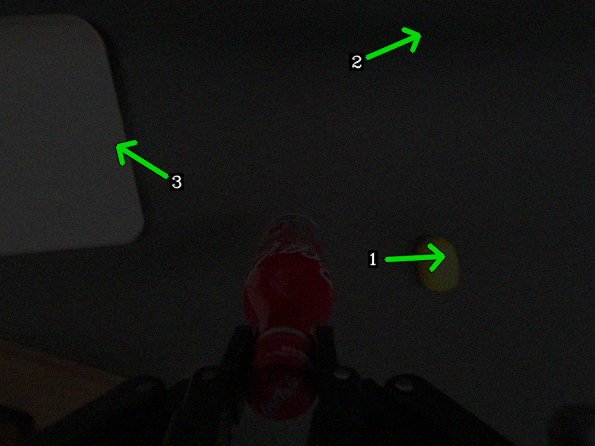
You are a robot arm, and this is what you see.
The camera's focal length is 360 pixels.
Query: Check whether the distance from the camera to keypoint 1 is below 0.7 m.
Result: Yep
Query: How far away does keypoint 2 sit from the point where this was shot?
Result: 0.424 m
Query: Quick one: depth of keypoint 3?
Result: 0.433 m
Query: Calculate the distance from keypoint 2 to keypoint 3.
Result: 0.385 m
